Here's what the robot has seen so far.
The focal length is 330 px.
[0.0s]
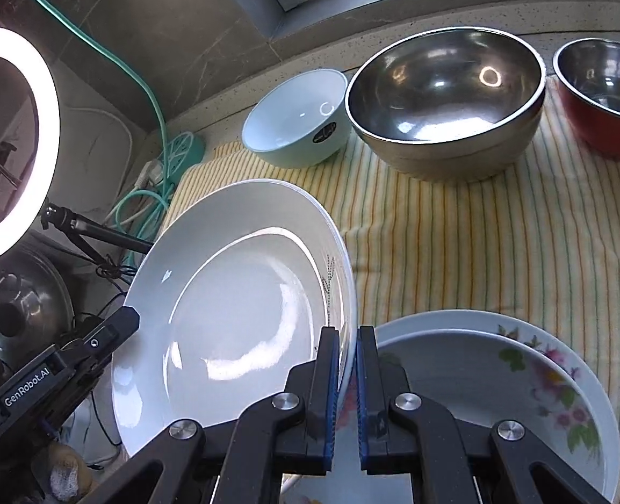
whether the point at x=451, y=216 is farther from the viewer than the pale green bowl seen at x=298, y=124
no
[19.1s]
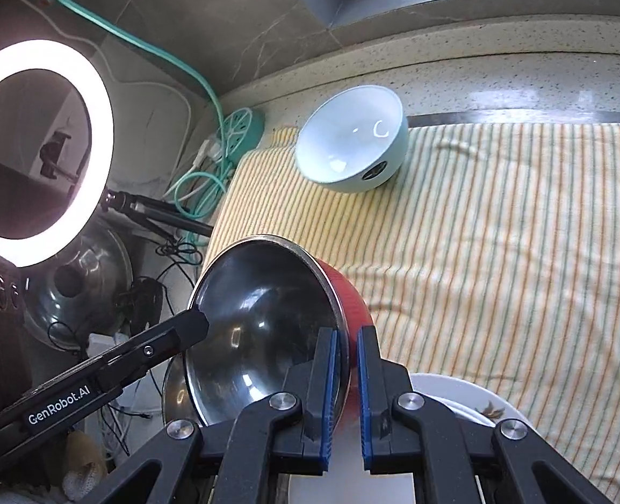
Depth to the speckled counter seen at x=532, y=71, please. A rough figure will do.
0.27 meters
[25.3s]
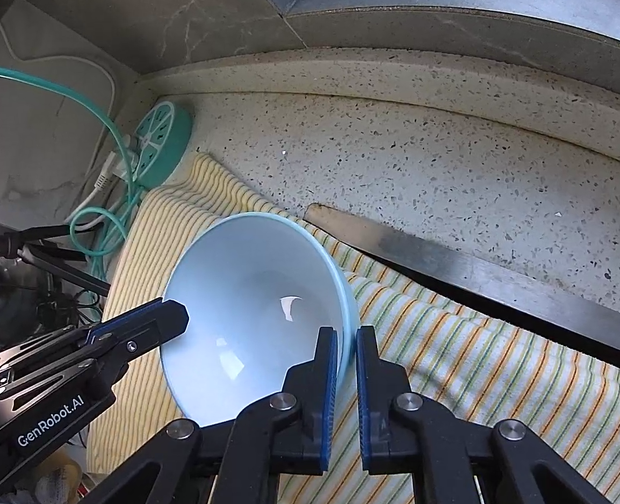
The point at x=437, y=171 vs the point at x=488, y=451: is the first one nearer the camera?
no
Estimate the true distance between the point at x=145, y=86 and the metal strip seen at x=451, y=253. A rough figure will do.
0.50 meters
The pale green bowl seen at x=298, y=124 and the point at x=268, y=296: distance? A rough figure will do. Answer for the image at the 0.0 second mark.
0.20 meters
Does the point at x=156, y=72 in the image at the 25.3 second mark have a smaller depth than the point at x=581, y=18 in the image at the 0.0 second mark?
no
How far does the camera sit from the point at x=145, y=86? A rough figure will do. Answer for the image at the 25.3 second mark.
0.43 meters
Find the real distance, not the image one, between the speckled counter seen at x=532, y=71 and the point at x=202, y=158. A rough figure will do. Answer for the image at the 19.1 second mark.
0.49 meters
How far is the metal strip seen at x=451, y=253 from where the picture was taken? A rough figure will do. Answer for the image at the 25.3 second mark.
0.18 meters
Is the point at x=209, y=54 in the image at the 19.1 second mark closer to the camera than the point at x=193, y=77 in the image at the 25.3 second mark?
no
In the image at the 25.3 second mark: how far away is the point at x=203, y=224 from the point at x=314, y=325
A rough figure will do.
0.15 meters
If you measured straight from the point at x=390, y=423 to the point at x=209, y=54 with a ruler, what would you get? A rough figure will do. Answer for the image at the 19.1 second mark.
0.59 meters
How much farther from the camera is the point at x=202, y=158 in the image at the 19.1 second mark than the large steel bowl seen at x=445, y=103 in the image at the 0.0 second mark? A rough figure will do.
0.29 meters
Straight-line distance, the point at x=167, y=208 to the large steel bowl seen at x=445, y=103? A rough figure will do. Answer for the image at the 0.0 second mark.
0.39 meters
